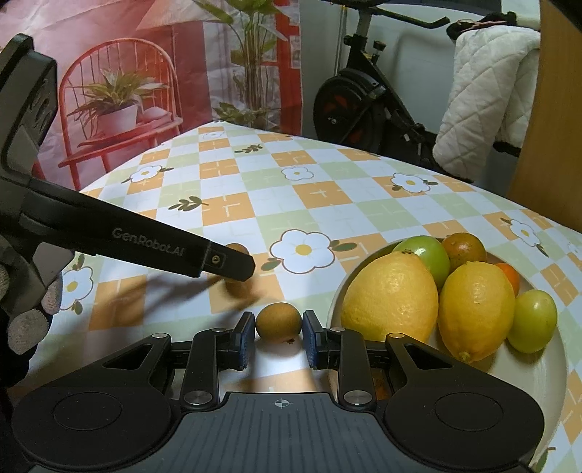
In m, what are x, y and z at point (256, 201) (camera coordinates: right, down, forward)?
(-0.026, -0.057, 0.295)

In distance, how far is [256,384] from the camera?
0.15 meters

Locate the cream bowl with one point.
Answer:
(506,385)

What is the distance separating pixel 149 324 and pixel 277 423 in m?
0.17

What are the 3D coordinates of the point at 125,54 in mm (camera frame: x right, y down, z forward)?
(-476, -614, 561)

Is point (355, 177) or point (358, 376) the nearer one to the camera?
point (358, 376)

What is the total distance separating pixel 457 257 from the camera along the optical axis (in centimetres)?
16.5

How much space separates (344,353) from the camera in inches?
3.19

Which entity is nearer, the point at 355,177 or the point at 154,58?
the point at 355,177

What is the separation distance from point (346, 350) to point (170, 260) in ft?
0.25

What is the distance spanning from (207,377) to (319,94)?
1.43 metres

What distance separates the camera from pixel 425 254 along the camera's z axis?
162 mm

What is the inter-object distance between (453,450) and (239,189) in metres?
0.32

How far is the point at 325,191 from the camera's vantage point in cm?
30.8

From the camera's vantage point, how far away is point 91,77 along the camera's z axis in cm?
54.3

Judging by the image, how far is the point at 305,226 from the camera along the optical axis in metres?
0.26

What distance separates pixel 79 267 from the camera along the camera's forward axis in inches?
8.95

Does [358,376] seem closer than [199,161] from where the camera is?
Yes
